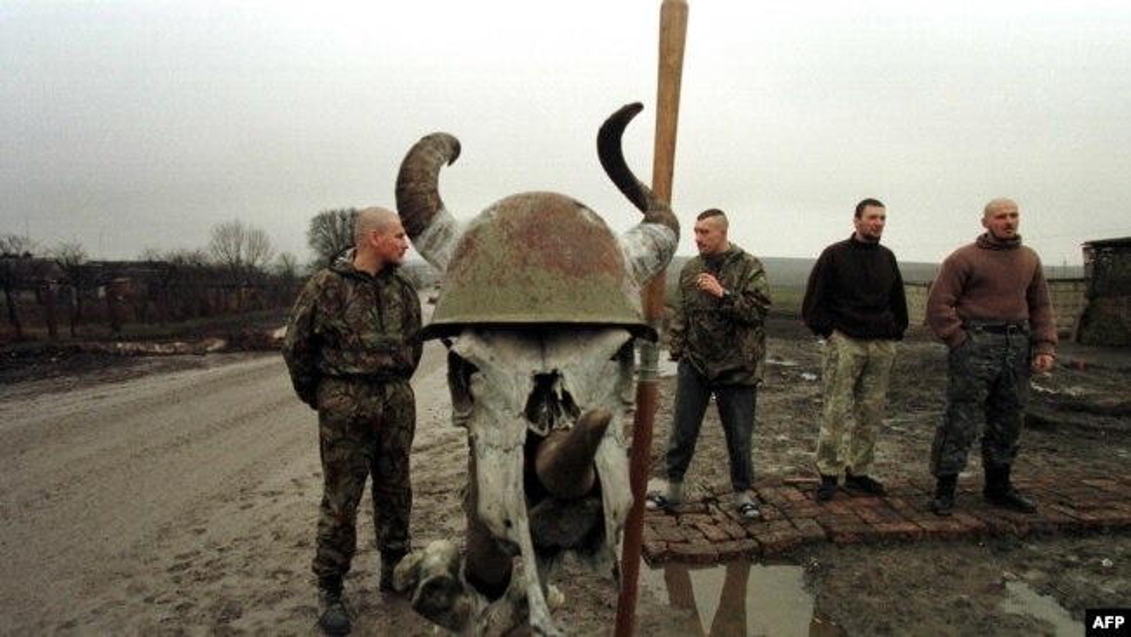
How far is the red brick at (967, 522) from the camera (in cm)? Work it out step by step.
Endpoints: (950, 514), (987, 532)
True size ≈ 31.6 cm
Size in pixels = √((987 − 950)² + (532 − 514)²) = 41 px
Focal length ≈ 640 px
Distance = focal length × true size / size in pixels = 640 × 31.6 / 41 = 493.3 cm
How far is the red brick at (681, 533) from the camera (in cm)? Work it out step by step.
Endpoints: (657, 534), (702, 534)
True size ≈ 34.0 cm
Size in pixels = 702 − 657 = 45 px
Distance = focal length × true size / size in pixels = 640 × 34.0 / 45 = 483.6 cm
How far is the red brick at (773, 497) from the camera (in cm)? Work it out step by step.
Endpoints: (759, 494), (789, 498)
True size ≈ 27.0 cm
Size in pixels = √((789 − 759)² + (498 − 494)²) = 30 px
Distance = focal length × true size / size in pixels = 640 × 27.0 / 30 = 576.0 cm
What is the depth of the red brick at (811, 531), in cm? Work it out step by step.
Endpoints: (792, 520), (825, 539)
True size ≈ 28.9 cm
Size in pixels = √((825 − 792)² + (539 − 520)²) = 38 px
Distance = focal length × true size / size in pixels = 640 × 28.9 / 38 = 486.7 cm
